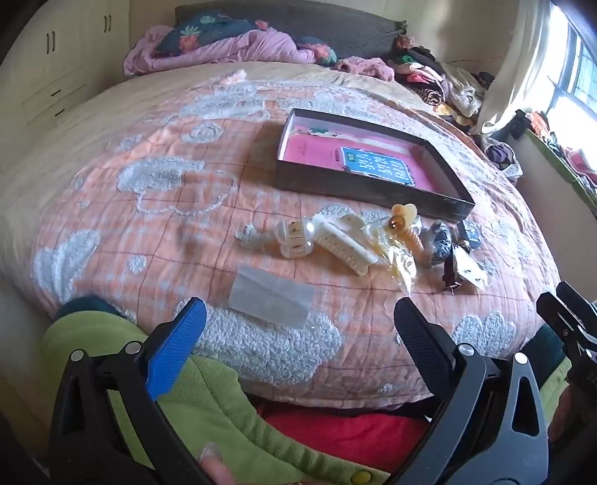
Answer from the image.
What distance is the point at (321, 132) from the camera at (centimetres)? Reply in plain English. From the lens, the point at (321, 132) is about 41.5 centimetres away.
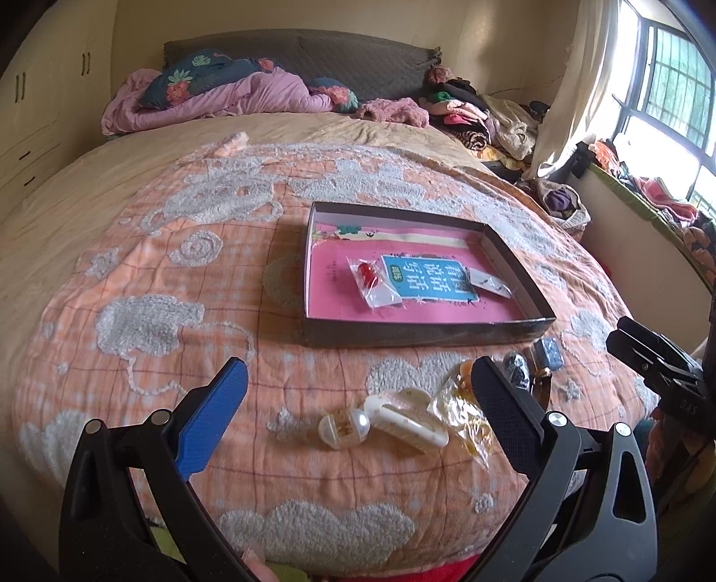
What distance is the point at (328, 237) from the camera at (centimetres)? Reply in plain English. From the lens, the point at (328, 237) is about 38.9 centimetres away.
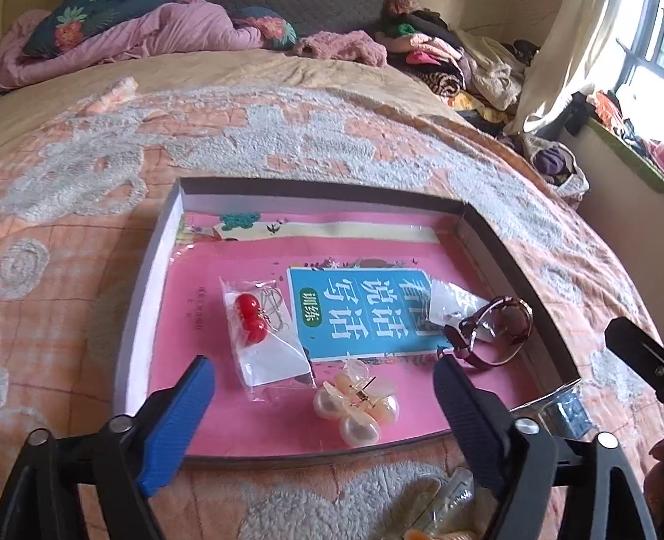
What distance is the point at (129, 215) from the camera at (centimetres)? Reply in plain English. From the lens, the point at (129, 215) is about 25.5 centimetres away.
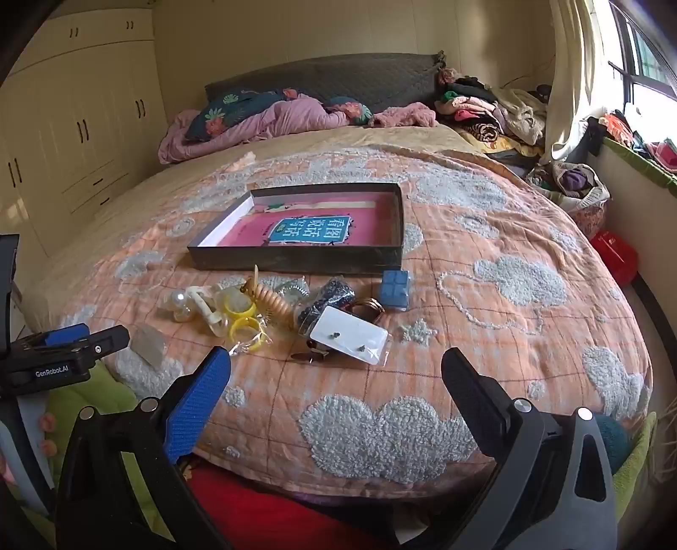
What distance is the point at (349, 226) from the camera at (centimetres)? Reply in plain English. From the lens, the point at (349, 226) is about 40.3 centimetres away.
